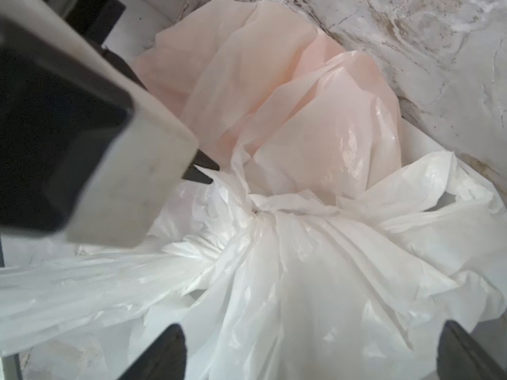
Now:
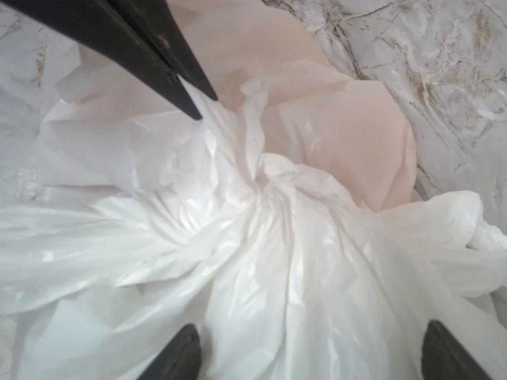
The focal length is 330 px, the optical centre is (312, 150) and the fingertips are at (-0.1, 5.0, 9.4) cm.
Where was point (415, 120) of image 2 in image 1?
[390, 57]
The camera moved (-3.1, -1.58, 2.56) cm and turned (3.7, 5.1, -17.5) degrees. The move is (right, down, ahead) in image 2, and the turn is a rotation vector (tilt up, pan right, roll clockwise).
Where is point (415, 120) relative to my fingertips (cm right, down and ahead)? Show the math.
Match in image 1: (390, 57)
Lens distortion: small
With the camera's turn undone = (390, 57) rotated by (-3.7, -5.1, 17.5) degrees = (379, 103)
Disparity in x = 379 - 415 = -36 px
Pixels from centre = 379 - 312 = 67 px
Depth = (focal length * move right - pixels from centre * move ahead) / disparity = (330 * (-3.1) - 67 * 2.56) / (-36) = (-1023 - 171.52) / (-36) = -1194.52 / (-36) = 33.2 cm
Right of the camera = (x - centre x) * depth / focal length = (415 - 312) * 33.2 / 330 = 10.4 cm
Down from the camera = (y - centre y) * depth / focal length = (120 - 150) * 33.2 / 330 = -3.0 cm
Offset = (right, down, depth) - fingertips = (10.4, -3.0, 33.2) - (-0.1, 5.0, 9.4) = (10.5, -8.0, 23.8) cm
Between the fingers? no
